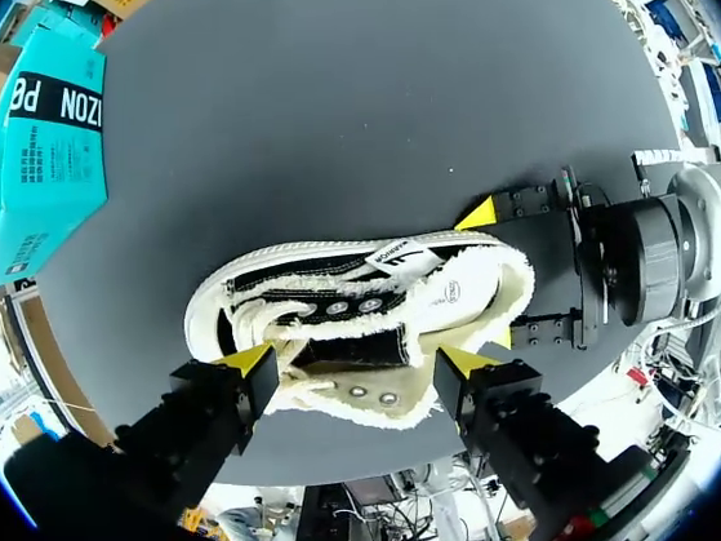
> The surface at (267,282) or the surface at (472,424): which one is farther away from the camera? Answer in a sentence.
Of the two, the surface at (267,282) and the surface at (472,424), the farther is the surface at (267,282).
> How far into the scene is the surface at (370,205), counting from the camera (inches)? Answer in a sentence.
In camera coordinates, the surface at (370,205) has a depth of 7.8 inches.
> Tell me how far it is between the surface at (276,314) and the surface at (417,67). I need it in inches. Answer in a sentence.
From the surface at (276,314) to the surface at (417,67) it is 8.3 inches.
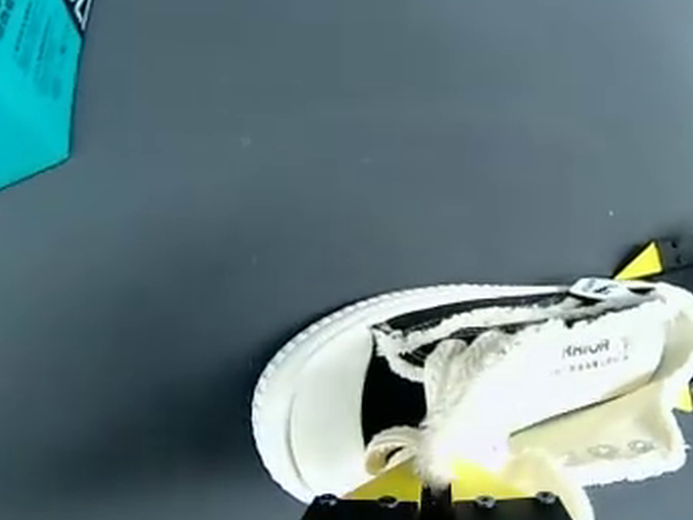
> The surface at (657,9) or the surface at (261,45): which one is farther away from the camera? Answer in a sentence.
Of the two, the surface at (657,9) and the surface at (261,45), the farther is the surface at (657,9).
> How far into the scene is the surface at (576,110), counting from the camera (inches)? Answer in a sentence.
In camera coordinates, the surface at (576,110) has a depth of 10.3 inches.
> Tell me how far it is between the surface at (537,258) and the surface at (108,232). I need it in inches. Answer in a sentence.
From the surface at (537,258) to the surface at (108,232) it is 9.7 inches.
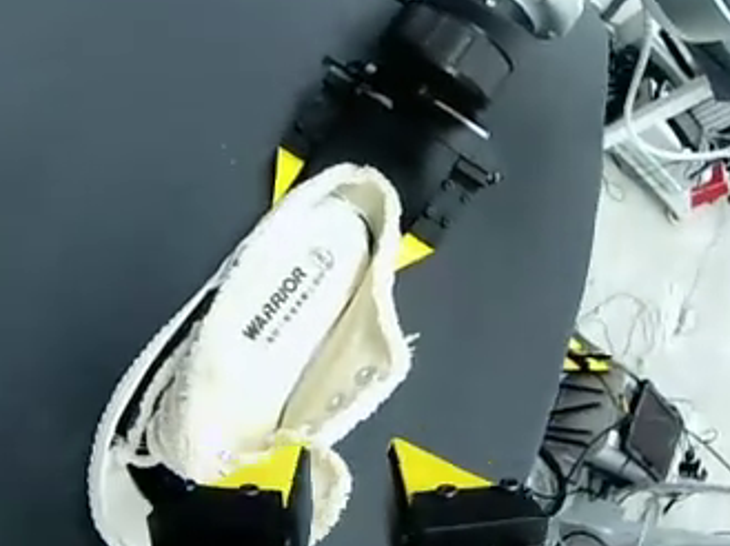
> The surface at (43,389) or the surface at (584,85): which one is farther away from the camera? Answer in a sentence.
Of the two, the surface at (43,389) and the surface at (584,85), the farther is the surface at (584,85).
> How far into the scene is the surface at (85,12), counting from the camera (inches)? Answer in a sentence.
In camera coordinates, the surface at (85,12) has a depth of 10.7 inches.
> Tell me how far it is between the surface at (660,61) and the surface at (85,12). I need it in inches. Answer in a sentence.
From the surface at (660,61) to the surface at (85,12) it is 80.8 inches.
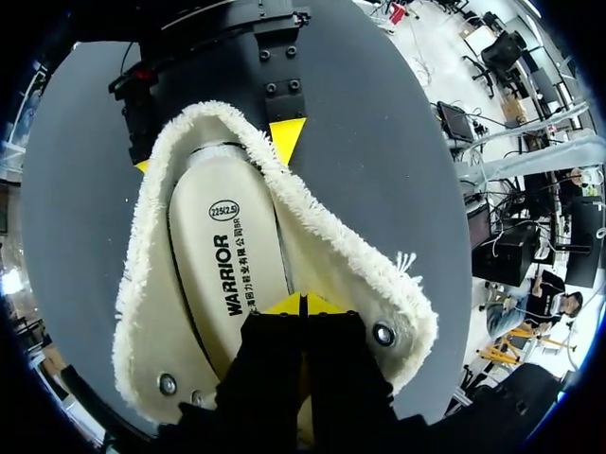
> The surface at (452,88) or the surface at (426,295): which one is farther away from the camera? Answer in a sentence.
Of the two, the surface at (452,88) and the surface at (426,295), the farther is the surface at (452,88).
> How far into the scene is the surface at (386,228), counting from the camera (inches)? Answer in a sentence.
In camera coordinates, the surface at (386,228) has a depth of 5.8 inches.
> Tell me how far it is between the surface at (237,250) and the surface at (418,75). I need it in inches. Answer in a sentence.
From the surface at (237,250) to the surface at (418,75) it is 71.9 inches.
